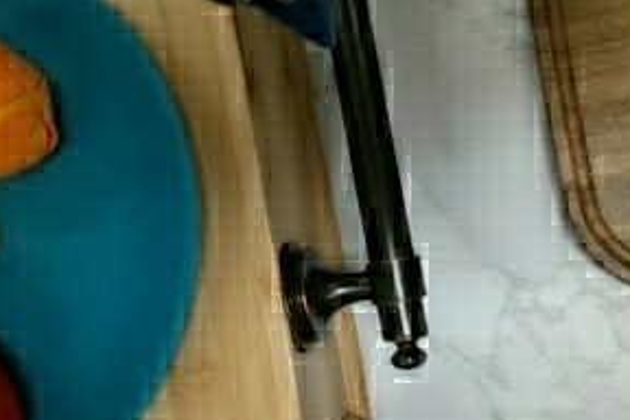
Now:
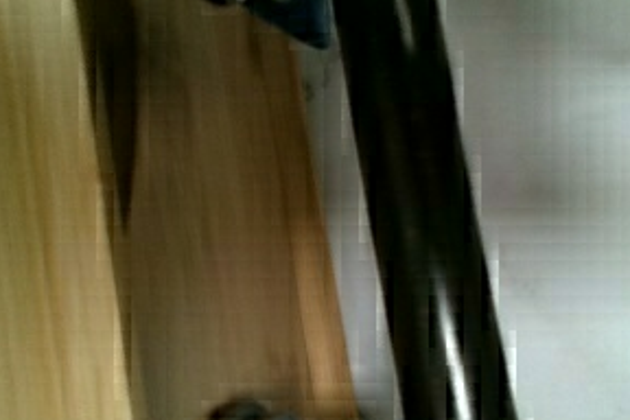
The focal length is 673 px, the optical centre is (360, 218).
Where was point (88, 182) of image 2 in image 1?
[249, 142]
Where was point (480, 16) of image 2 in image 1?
[414, 51]
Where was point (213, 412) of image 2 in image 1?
[284, 244]
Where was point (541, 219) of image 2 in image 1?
[445, 164]
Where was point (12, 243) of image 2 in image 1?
[221, 164]
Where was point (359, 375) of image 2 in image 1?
[347, 250]
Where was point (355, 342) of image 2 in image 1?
[344, 233]
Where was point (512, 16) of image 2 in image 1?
[432, 51]
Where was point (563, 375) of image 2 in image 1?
[456, 247]
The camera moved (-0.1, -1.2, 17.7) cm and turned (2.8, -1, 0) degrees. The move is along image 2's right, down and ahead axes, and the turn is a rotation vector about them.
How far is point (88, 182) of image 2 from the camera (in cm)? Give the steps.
In image 1: (249, 142)
Lens distortion: small
With the camera's turn undone = (249, 142) rotated by (-2.8, 1, 0) degrees = (261, 175)
Shift in x = 261 - 88 = 173 px
Pixels from centre = 261 - 360 = -99 px
Depth = (focal length × move right - pixels from centre × move ahead) / shift = (673 × (-0.1) - (-99) × 17.7) / 173 = (-67.3 - (-1752.3)) / 173 = 1685 / 173 = 9.7 cm
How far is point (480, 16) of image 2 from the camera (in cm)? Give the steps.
In image 1: (414, 51)
Lens distortion: small
With the camera's turn undone = (414, 51) rotated by (-2.8, 1, 0) degrees = (425, 85)
Shift in y = 85 - 16 = 69 px
Pixels from centre = 85 - 218 = -133 px
Depth = (focal length × move down - pixels from centre × move ahead) / shift = (673 × (-1.2) - (-133) × 17.7) / 69 = (-807.6 - (-2354.1)) / 69 = 1546.5 / 69 = 22.4 cm
